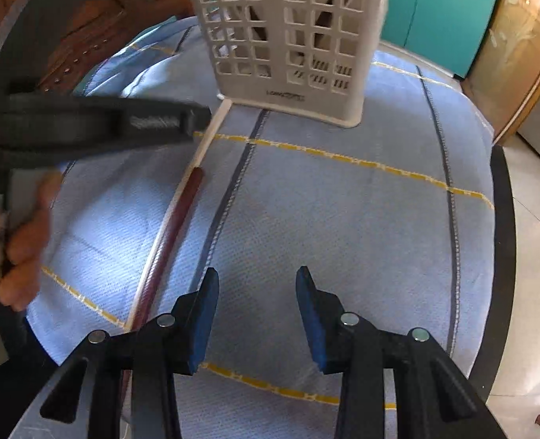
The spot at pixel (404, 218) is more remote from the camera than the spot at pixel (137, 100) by 80 mm.
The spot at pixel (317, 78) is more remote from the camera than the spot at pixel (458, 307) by 39 mm.
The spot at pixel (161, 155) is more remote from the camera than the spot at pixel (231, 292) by 43 mm.
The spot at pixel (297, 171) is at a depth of 174 mm.
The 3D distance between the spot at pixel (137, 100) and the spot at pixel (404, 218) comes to 172 mm.
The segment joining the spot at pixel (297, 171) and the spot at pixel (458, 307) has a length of 156 mm.
